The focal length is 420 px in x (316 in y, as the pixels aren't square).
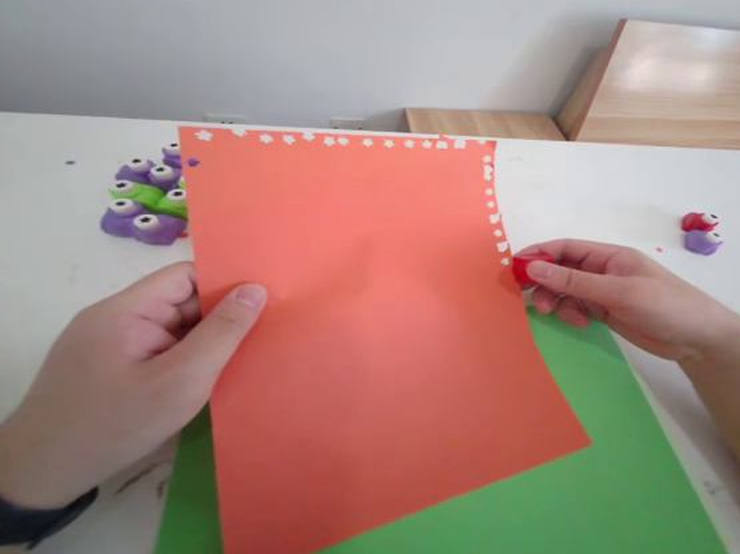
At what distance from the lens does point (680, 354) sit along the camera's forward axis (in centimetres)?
25.6

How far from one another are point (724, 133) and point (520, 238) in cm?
103.6

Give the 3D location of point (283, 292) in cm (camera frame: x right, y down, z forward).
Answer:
(-4.7, 1.0, 26.1)

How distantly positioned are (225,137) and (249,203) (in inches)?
1.96

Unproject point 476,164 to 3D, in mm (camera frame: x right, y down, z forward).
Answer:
(82, -114, 297)

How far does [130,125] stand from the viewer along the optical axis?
0.40 m

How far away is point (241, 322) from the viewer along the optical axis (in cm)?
23.5

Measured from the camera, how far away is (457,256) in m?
0.30

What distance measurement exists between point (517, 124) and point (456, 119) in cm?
16.5

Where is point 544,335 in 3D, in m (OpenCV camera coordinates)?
(0.137, 0.060, 0.320)

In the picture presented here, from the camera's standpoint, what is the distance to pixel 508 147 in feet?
1.49

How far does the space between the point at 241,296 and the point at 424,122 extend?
2.872ft

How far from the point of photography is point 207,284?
24.6cm

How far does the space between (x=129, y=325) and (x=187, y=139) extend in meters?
0.12

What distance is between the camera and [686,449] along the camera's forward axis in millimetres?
276

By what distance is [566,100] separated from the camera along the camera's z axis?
0.94 metres

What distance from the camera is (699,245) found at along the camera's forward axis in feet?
1.18

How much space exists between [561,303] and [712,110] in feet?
3.55
